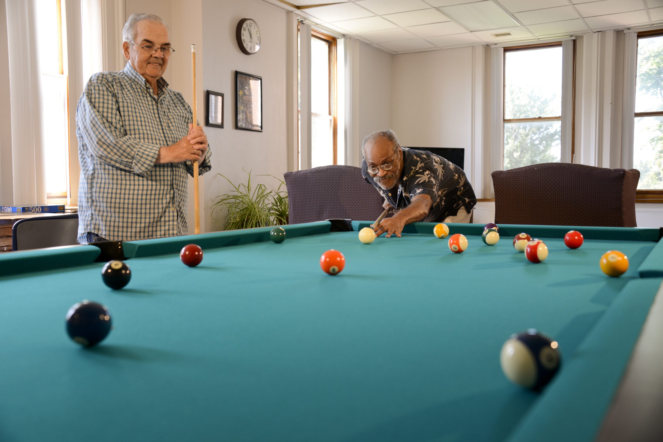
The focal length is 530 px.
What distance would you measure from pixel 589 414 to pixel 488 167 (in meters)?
7.39

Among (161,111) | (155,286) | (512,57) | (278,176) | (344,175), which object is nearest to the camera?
(155,286)

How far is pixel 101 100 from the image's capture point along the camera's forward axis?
7.58 ft

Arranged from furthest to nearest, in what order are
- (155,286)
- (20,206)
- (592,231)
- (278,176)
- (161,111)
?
1. (278,176)
2. (20,206)
3. (161,111)
4. (592,231)
5. (155,286)

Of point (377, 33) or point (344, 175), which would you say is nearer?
point (344, 175)

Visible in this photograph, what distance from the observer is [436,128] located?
7.81 meters

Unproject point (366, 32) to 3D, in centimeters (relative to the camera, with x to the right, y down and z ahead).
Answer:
(44, -237, 668)

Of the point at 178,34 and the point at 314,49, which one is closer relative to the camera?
the point at 178,34

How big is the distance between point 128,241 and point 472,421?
4.74 ft

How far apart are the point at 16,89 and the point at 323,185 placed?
223 cm

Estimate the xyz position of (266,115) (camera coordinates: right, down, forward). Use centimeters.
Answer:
(-68, -110, 550)

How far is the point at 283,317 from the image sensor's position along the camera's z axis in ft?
3.15

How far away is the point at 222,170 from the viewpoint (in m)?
4.99

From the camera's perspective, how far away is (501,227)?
2.32 metres

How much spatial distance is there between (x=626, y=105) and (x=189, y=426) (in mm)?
7335

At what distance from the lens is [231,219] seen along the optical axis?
4.99 meters

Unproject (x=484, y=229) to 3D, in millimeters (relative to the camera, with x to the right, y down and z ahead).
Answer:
(636, 34, 2205)

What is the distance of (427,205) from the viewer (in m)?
2.55

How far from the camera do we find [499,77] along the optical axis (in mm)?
7348

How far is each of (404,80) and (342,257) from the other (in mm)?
7020

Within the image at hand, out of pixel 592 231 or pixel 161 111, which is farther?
pixel 161 111

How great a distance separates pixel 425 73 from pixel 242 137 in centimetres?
372

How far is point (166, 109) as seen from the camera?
259 centimetres
